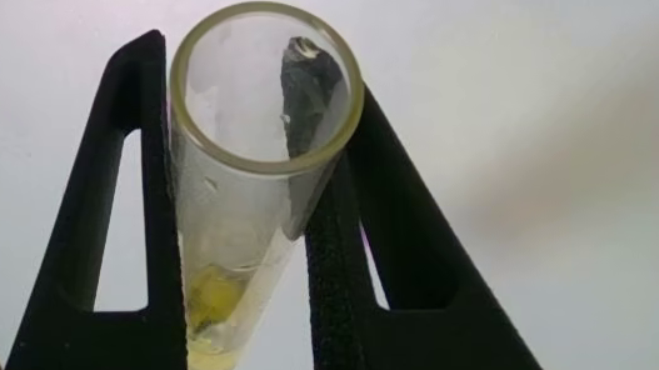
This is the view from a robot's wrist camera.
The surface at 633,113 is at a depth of 27 cm.
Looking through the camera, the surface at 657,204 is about 28 cm away.
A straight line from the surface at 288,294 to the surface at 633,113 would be 15 cm long.
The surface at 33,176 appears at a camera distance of 38 cm.
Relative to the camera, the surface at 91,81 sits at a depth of 35 cm.
